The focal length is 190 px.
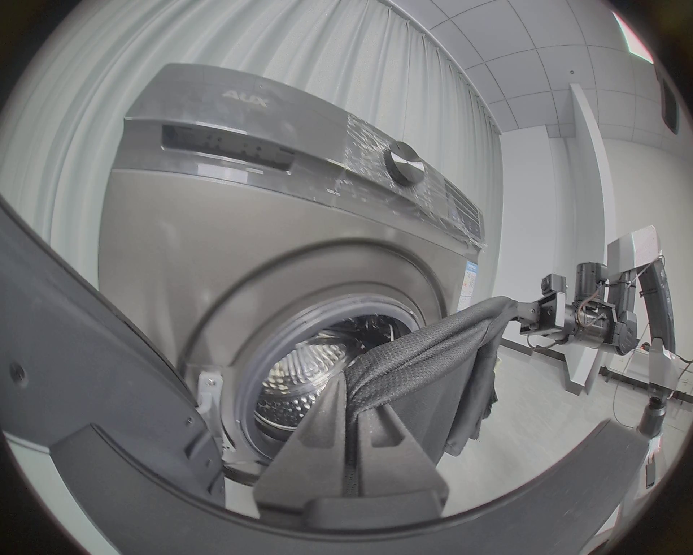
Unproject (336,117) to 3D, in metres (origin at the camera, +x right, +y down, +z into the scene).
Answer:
(-0.010, -0.179, 0.171)

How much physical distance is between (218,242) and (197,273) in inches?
1.28

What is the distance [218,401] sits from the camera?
0.161 m

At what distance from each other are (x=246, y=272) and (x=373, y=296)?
0.515 ft

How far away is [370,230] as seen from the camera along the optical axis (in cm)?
21.4

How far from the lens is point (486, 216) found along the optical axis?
1.613 metres

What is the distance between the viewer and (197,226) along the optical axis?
12.9 centimetres

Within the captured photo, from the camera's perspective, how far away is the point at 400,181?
0.210 metres

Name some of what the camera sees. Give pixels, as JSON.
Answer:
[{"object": "white pillar", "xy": [587, 180]}, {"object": "tiled ceiling", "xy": [519, 58]}]

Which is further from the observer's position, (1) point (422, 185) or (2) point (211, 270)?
(1) point (422, 185)

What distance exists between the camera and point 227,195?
0.136 meters

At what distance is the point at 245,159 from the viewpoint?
0.447ft

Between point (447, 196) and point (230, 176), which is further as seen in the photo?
point (447, 196)

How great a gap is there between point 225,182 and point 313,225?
0.298 feet

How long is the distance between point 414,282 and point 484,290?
2.135 metres

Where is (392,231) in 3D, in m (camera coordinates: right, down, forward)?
(0.059, -0.058, 0.230)

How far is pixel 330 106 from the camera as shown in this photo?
0.548ft
